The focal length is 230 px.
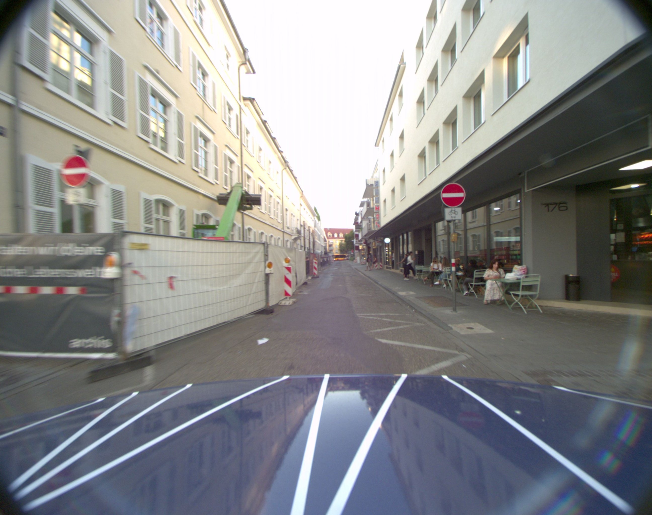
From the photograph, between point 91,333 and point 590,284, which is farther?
point 590,284

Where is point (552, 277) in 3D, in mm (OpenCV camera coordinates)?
(5483, 423, 5583)

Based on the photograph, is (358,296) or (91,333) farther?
(358,296)

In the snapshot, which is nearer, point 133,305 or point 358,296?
point 133,305

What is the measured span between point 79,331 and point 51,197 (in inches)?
179

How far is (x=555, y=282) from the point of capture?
5.60 metres

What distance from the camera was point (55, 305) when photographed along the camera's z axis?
3.16m

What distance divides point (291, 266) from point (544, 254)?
7560 mm

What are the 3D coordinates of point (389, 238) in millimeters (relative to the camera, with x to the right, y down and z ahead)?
(5998, -2088, 22072)

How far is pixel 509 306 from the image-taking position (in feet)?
21.1

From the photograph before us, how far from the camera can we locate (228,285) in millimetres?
5158

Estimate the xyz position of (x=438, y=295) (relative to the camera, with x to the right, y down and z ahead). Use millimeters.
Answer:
(4245, 1347, 8750)

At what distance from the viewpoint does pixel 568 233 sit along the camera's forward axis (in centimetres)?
553

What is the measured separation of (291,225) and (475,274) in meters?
27.1

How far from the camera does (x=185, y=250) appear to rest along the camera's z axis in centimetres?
414

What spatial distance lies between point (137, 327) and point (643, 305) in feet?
35.0

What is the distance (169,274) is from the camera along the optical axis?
391cm

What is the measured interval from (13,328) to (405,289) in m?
11.1

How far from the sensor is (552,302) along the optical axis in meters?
5.62

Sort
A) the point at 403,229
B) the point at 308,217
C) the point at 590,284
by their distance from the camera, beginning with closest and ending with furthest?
the point at 590,284, the point at 403,229, the point at 308,217

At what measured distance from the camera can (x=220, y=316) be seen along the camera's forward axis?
192 inches

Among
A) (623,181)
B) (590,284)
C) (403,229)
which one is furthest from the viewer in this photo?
(403,229)

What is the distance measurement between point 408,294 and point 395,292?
0.79 m
